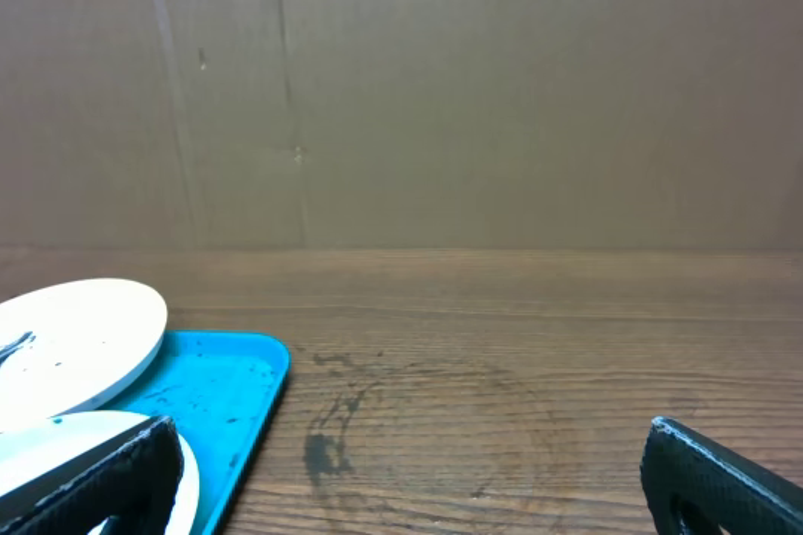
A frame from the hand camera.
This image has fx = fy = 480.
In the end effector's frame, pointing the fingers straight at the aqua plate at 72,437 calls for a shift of 224 mm to the left and 163 mm down.
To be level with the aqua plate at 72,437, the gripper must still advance 166 mm.
